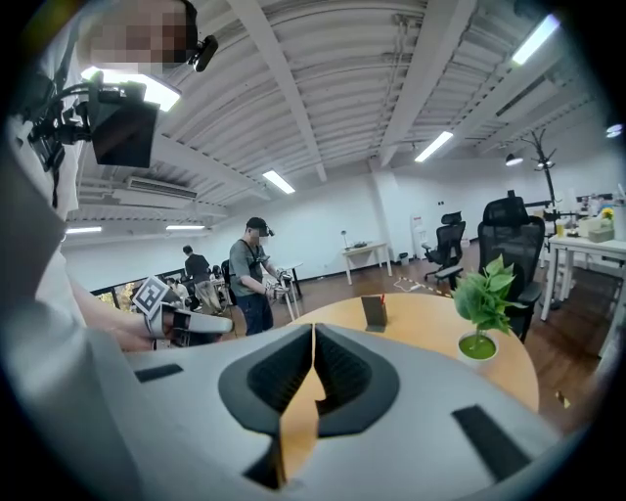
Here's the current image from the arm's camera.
The spot at pixel 376,285 and the spot at pixel 359,240 differ in depth, and the closer of them is the spot at pixel 376,285.
The distance separating the spot at pixel 359,240 and the spot at pixel 391,141 is roughly 8.3ft.
When the spot at pixel 391,141 and the spot at pixel 264,196 are compared by distance to the camera, the closer is the spot at pixel 391,141.
The distance of the spot at pixel 176,210 from the spot at pixel 297,202 is about 10.7ft.
